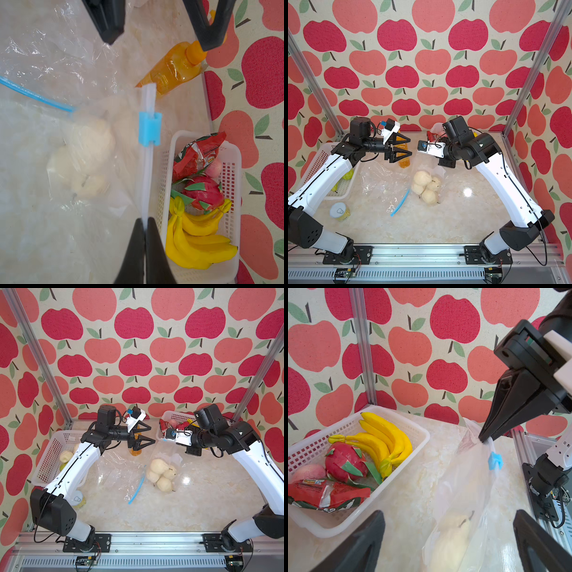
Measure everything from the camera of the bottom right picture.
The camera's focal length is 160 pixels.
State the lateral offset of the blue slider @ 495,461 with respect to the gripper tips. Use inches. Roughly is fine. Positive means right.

2

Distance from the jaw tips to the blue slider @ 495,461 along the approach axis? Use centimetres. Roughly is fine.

7

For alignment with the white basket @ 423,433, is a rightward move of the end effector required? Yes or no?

no

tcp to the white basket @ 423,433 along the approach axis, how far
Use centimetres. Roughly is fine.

40

